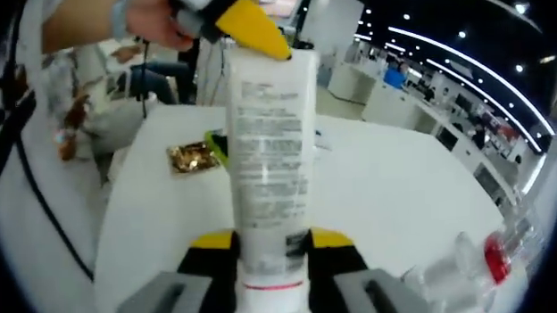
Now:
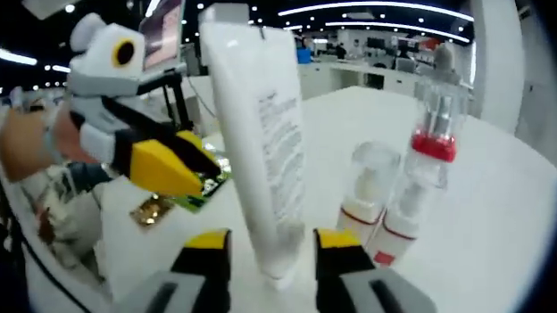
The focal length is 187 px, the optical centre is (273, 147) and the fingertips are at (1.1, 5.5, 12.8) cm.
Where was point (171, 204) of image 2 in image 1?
[217, 163]
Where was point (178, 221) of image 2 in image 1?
[212, 186]
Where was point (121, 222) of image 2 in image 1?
[153, 153]
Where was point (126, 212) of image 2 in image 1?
[164, 144]
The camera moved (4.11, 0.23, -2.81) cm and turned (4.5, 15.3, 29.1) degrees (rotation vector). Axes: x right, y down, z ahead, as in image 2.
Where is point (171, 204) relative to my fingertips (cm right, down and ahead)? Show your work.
Match in image 1: (217, 163)
Lens distortion: too large to triangulate
Depth: about 23.8 cm
Right of the camera: about -15.0 cm
Down from the camera: about 8.4 cm
From the fingertips = (right, down, depth) - fingertips = (-15.0, 8.4, 23.8) - (1.1, 5.5, 12.8) = (-16.1, 2.9, 11.0) cm
Between the fingers? no
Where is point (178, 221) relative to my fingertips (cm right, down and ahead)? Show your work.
Match in image 1: (212, 186)
Lens distortion: too large to triangulate
Depth: about 21.1 cm
Right of the camera: about -12.6 cm
Down from the camera: about 9.8 cm
From the fingertips = (right, down, depth) - fingertips = (-12.6, 9.8, 21.1) - (1.1, 5.5, 12.8) = (-13.7, 4.3, 8.3) cm
Between the fingers? no
